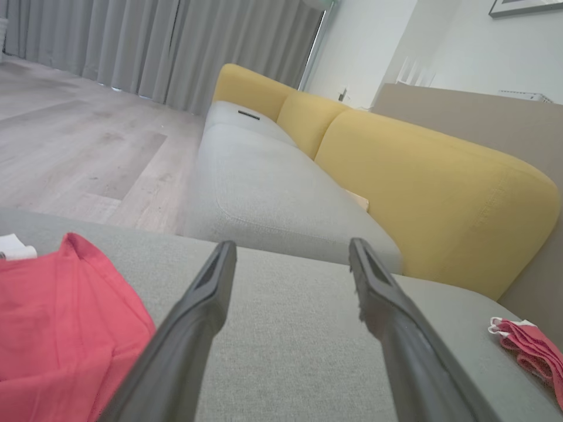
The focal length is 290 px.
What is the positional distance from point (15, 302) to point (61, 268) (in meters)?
0.052

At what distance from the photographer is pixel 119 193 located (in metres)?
1.198

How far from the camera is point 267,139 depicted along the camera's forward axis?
142.5 centimetres

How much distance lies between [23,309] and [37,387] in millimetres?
85

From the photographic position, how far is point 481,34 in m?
1.507

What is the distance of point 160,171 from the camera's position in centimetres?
156.3

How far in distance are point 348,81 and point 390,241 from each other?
1.867 metres

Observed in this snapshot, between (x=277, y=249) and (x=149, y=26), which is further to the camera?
(x=149, y=26)

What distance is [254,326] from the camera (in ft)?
0.932

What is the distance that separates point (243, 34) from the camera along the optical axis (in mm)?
3273

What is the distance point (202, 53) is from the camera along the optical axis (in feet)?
10.725

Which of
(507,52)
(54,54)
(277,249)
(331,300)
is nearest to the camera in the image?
(331,300)

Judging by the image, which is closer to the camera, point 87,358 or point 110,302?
point 87,358

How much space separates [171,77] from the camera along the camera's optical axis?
10.826 feet

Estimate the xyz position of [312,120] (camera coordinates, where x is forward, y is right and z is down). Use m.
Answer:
(1.866, 0.200, -0.582)

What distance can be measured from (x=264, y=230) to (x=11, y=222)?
40.8cm

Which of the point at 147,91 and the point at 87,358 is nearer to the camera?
the point at 87,358

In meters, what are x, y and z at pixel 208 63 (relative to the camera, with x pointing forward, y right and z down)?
(3.320, -0.822, -1.669)

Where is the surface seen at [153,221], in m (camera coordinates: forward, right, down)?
(1.087, -0.479, 0.041)

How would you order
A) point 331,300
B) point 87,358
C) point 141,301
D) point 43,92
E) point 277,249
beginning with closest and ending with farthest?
point 87,358 → point 141,301 → point 331,300 → point 277,249 → point 43,92

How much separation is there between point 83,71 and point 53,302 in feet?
12.341

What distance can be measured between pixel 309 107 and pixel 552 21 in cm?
128.3

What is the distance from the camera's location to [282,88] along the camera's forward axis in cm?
276.0
